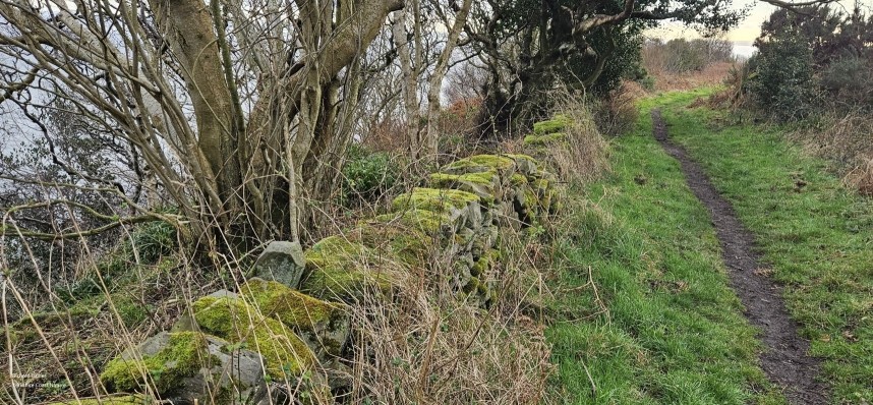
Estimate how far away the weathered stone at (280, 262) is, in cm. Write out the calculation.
Opposite edges: (258, 257), (304, 269)
Actual span ~ 27.0 cm
Span in the image = sqrt((304 - 258)**2 + (269 - 257)**2) = 48 px
Focal length ~ 510 px
Depth = focal length * actual span / span in the image = 510 * 27.0 / 48 = 286.9 cm
